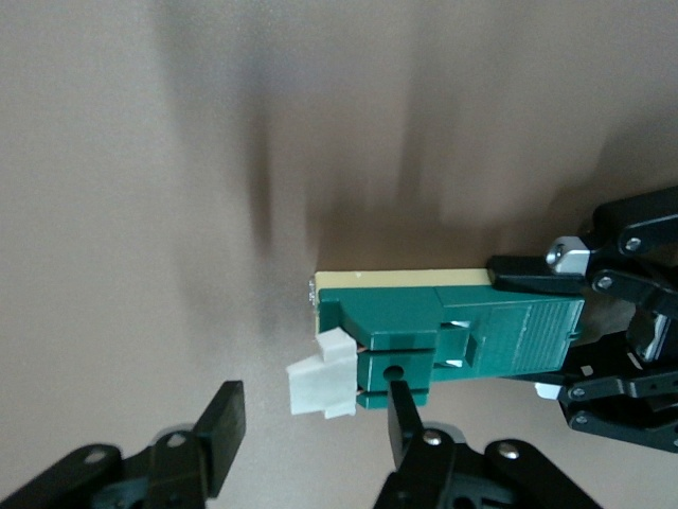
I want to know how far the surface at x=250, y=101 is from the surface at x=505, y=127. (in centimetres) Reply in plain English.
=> That's roughly 10.4 centimetres.
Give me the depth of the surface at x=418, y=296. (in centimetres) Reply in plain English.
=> The depth is 17.8 centimetres.
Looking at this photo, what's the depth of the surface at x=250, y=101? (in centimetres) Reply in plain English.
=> I'd say 15.6 centimetres.
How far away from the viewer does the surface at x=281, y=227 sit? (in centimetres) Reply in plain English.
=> Depth: 18.0 centimetres.
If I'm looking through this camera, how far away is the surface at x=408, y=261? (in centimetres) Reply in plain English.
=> Looks like 19.4 centimetres.
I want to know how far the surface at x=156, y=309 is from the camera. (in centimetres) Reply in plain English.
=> Roughly 19.3 centimetres.
